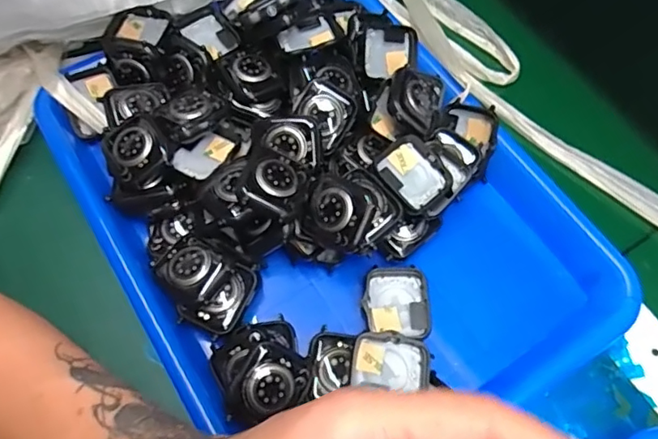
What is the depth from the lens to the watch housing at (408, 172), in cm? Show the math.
Edges: (388, 147), (442, 208)
Physical size across the view ≈ 4.9 cm
Size in pixels = √((442 − 388)² + (208 − 147)²) = 81 px
Focal length ≈ 540 px
Distance from the camera = focal length × physical size ÷ size in pixels = 540 × 4.9 ÷ 81 = 32.7 cm
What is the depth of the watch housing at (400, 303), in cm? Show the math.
Edges: (396, 267), (396, 336)
Physical size across the view ≈ 4.1 cm
Size in pixels = 336 − 267 = 69 px
Distance from the camera = focal length × physical size ÷ size in pixels = 540 × 4.1 ÷ 69 = 32.1 cm
